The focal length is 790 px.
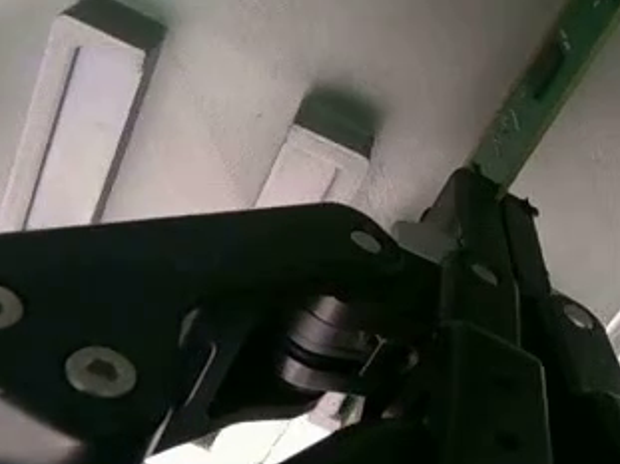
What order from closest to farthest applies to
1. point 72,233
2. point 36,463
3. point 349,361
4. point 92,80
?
1. point 36,463
2. point 72,233
3. point 349,361
4. point 92,80

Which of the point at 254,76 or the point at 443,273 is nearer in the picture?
the point at 443,273

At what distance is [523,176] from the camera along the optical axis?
170 millimetres

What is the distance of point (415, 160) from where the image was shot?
0.563 ft

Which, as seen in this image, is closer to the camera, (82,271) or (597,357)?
(82,271)

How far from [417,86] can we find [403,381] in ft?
0.255

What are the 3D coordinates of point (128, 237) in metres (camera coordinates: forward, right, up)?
(0.097, -0.021, -0.001)

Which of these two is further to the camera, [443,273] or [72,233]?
[443,273]

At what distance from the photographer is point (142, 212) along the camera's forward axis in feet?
0.611

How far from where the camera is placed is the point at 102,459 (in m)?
0.072

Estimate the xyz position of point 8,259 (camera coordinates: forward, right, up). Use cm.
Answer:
(8.6, -3.1, -0.3)

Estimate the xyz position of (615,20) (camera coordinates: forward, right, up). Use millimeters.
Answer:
(135, 54, 37)

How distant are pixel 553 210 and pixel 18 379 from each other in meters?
0.130

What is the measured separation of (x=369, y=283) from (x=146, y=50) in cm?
7.5

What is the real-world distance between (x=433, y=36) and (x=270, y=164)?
4.5 cm

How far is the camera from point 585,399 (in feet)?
0.331

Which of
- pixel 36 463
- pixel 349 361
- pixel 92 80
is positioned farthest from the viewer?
pixel 92 80

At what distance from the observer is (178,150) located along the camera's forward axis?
17.8 cm

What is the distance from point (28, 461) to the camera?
0.073 meters

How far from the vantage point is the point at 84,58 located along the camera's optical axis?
161mm

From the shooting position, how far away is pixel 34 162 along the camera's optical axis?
0.174 m

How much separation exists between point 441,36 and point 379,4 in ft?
0.045
